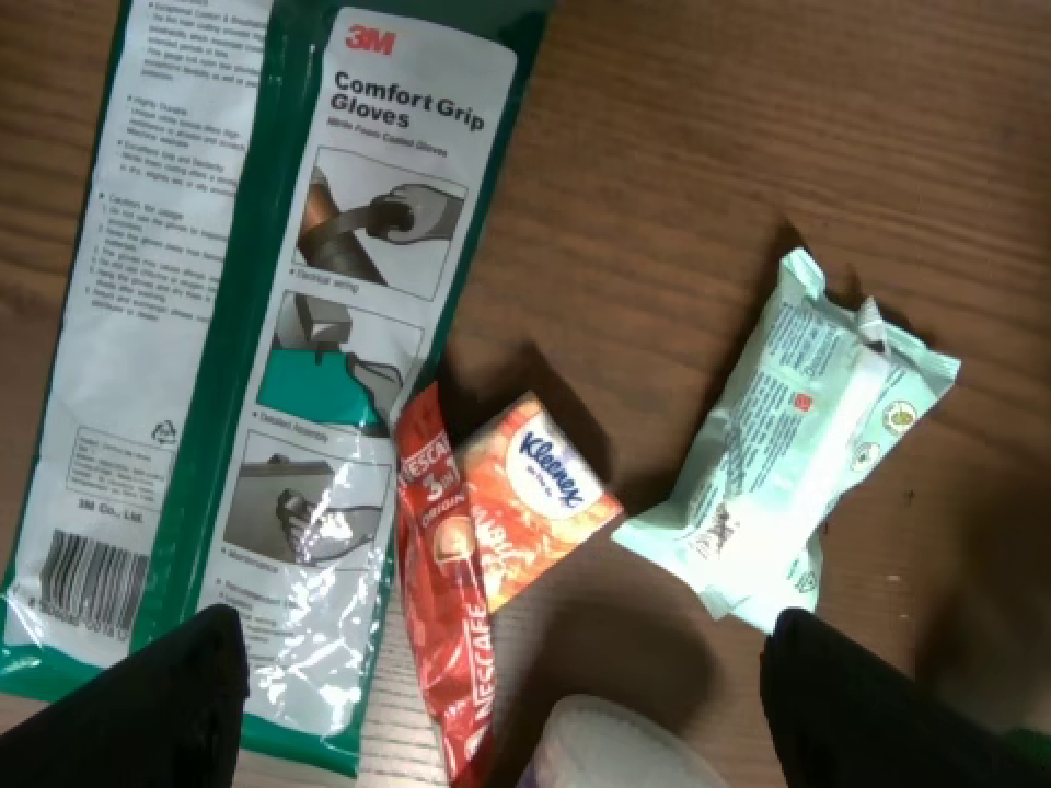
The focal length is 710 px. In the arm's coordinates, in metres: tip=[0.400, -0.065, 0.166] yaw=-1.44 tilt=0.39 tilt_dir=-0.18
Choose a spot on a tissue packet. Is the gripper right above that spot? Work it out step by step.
Tissue packet: pixel (837, 381)
Spot straight below the gripper: (445, 464)
Gap right in the picture ≈ 0.137 m
Gap up in the picture ≈ 0.026 m
Picture right, in the arm's axes = (cos(yaw), sin(yaw)) = (cos(-1.44), sin(-1.44)) = (0.130, -0.991)
Picture up, in the arm's axes = (-sin(yaw), cos(yaw)) = (0.991, 0.130)
Move = gap right × picture right + gap up × picture up = 0.137 × (0.130, -0.991) + 0.026 × (0.991, 0.130) = (0.044, -0.132) m
Target = tip + move = (0.400, -0.065) + (0.044, -0.132) = (0.444, -0.197) m
Length of the move = √(0.044² + (-0.132)²) = 0.139 m
Lined up (within 0.02 m)? 0.139 ≥ 0.02, so no
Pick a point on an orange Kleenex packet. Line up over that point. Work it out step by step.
Orange Kleenex packet: pixel (541, 502)
Spot straight below the gripper: (445, 464)
Gap right in the picture ≈ 0.034 m
Gap up in the picture ≈ -0.016 m
Picture right, in the arm's axes = (cos(yaw), sin(yaw)) = (cos(-1.44), sin(-1.44)) = (0.130, -0.991)
Picture up, in the arm's axes = (-sin(yaw), cos(yaw)) = (0.991, 0.130)
Move = gap right × picture right + gap up × picture up = 0.034 × (0.130, -0.991) + (-0.016) × (0.991, 0.130) = (-0.011, -0.036) m
Target = tip + move = (0.400, -0.065) + (-0.011, -0.036) = (0.389, -0.101) m
Length of the move = √((-0.011)² + (-0.036)²) = 0.038 m
Lined up before moving (within 0.02 m)? 0.038 ≥ 0.02, so no
